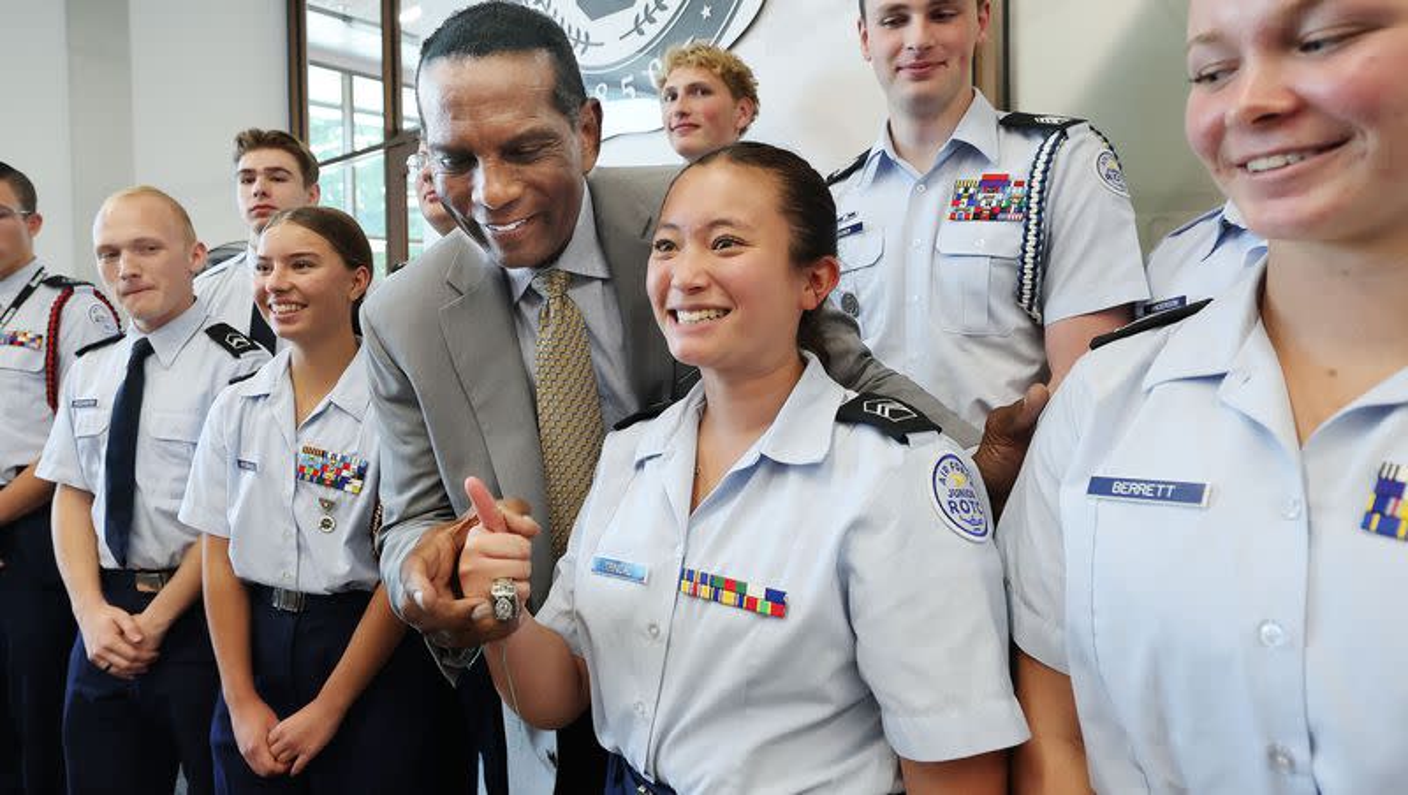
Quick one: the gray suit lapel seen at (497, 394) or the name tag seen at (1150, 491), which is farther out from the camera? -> gray suit lapel
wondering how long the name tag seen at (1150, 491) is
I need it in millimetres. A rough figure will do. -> 77
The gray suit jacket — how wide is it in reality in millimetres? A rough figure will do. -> 456
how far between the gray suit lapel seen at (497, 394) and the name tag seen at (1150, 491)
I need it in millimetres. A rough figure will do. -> 626
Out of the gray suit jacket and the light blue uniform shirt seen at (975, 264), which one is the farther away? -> light blue uniform shirt
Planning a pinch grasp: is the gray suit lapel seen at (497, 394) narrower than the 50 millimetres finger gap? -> No
